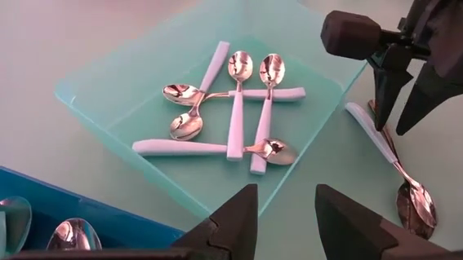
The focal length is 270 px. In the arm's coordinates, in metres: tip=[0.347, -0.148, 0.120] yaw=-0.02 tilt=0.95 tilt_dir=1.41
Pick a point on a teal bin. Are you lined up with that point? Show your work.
Teal bin: at (109, 93)
Where the gripper would land if it went straight down: (247, 258)
Error right in the picture ≈ -0.152 m
Error up in the picture ≈ 0.158 m
Picture right, in the arm's axes = (cos(yaw), sin(yaw)) = (cos(-0.02), sin(-0.02)) = (1.000, -0.020)
Picture up, in the arm's axes = (-sin(yaw), cos(yaw)) = (0.020, 1.000)
Move = error right × picture right + error up × picture up = -0.152 × (1.000, -0.020) + 0.158 × (0.020, 1.000) = (-0.149, 0.161) m
New position = tip + move = (0.347, -0.148) + (-0.149, 0.161) = (0.198, 0.013) m
Distance to move = √((-0.149)² + 0.161²) = 0.219 m
Lined up (within 0.02 m)? 0.219 ≥ 0.02, so no
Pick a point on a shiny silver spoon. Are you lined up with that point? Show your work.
Shiny silver spoon: at (75, 236)
Where the gripper would land if it went straight down: (247, 258)
Error right in the picture ≈ -0.121 m
Error up in the picture ≈ 0.005 m
Picture right, in the arm's axes = (cos(yaw), sin(yaw)) = (cos(-0.02), sin(-0.02)) = (1.000, -0.020)
Picture up, in the arm's axes = (-sin(yaw), cos(yaw)) = (0.020, 1.000)
Move = error right × picture right + error up × picture up = -0.121 × (1.000, -0.020) + 0.005 × (0.020, 1.000) = (-0.121, 0.007) m
New position = tip + move = (0.347, -0.148) + (-0.121, 0.007) = (0.226, -0.141) m
Distance to move = √((-0.121)² + 0.007²) = 0.121 m
Lined up (within 0.02 m)? 0.121 ≥ 0.02, so no
